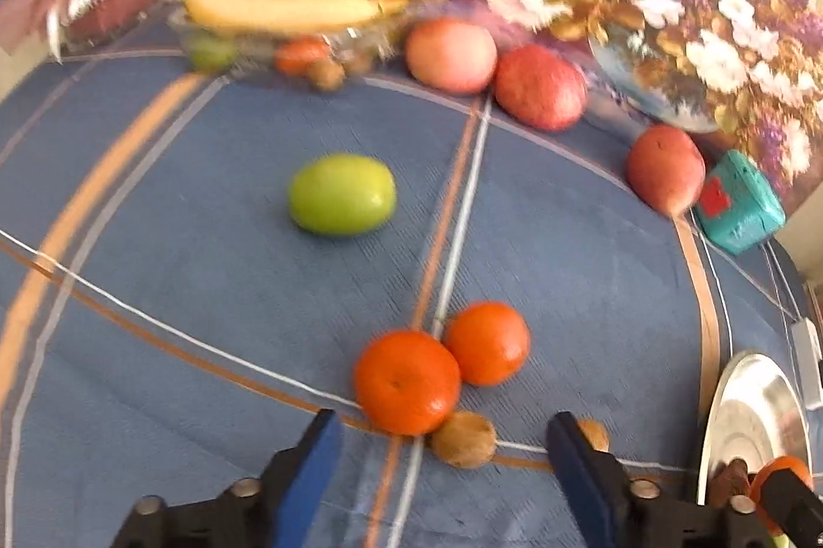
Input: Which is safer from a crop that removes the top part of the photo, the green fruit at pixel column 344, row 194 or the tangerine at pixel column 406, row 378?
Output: the tangerine
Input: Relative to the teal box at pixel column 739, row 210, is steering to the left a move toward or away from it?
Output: away from
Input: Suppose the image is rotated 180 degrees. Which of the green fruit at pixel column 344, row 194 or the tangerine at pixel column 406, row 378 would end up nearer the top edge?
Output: the tangerine
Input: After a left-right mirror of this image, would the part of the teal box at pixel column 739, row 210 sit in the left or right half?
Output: left
